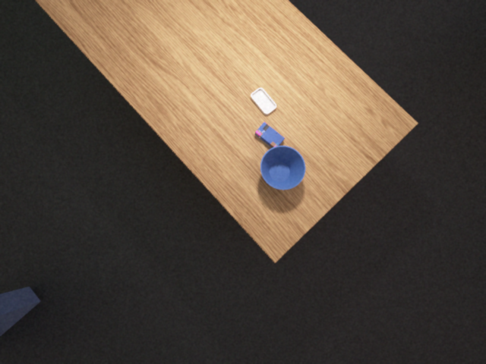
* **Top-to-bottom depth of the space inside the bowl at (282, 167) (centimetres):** 7.6
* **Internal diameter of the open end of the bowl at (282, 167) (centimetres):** 14.7
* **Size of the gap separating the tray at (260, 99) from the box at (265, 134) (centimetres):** 3.8
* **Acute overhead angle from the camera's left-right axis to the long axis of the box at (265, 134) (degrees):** 40
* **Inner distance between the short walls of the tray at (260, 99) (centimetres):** 9.5
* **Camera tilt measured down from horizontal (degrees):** 80
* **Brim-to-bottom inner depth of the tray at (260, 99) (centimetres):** 1.2
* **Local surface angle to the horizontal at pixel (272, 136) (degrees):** 0
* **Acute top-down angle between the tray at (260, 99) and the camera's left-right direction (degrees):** 52
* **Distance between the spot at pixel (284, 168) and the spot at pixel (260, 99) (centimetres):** 28.4
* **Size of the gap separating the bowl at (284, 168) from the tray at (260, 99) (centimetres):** 16.1
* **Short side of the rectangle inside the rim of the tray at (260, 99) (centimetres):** 4.9
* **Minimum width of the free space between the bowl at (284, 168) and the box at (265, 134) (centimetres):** 2.6
